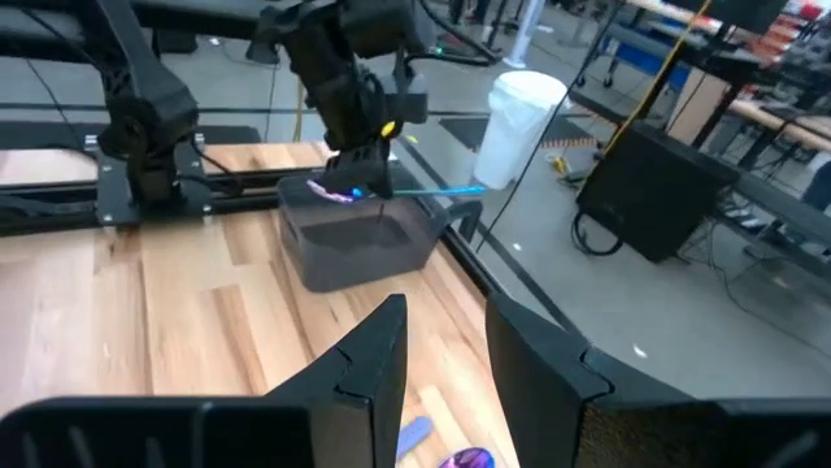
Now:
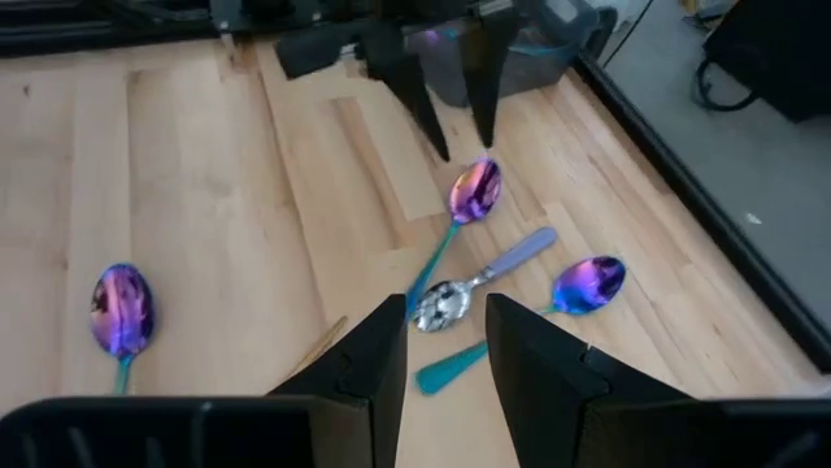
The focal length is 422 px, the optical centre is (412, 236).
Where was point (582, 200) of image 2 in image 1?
[455, 381]
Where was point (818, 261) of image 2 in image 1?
[699, 389]
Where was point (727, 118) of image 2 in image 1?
[603, 262]
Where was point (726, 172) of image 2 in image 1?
[611, 308]
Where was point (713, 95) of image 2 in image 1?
[589, 242]
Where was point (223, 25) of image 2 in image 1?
[107, 218]
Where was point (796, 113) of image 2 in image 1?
[654, 256]
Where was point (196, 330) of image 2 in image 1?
out of view
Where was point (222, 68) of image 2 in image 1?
[99, 257]
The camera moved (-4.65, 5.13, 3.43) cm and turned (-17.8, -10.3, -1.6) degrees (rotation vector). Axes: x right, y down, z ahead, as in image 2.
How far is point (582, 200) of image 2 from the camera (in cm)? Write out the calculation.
Match in image 1: (455, 381)
Lens distortion: small
Corrected for the turn = (455, 381) rotated by (17.8, 10.3, 1.6) degrees = (528, 249)
Disparity in x = 528 - 582 = -54 px
Pixels from centre = 528 - 412 = 116 px
Depth = (focal length * move right - pixels from centre * move ahead) / disparity = (422 * (-4.65) - 116 * 3.43) / (-54) = (-1962.3 - 397.88) / (-54) = -2360.18 / (-54) = 43.7 cm
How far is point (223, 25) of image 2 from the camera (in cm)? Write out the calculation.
Match in image 1: (107, 218)
Lens distortion: small
Corrected for the turn = (107, 218) rotated by (17.8, 10.3, 1.6) degrees = (198, 82)
Disparity in y = 82 - 25 = 57 px
Pixels from centre = 82 - 236 = -154 px
Depth = (focal length * move down - pixels from centre * move ahead) / disparity = (422 * 5.13 - (-154) * 3.43) / 57 = (2164.86 - (-528.22)) / 57 = 2693.08 / 57 = 47.2 cm
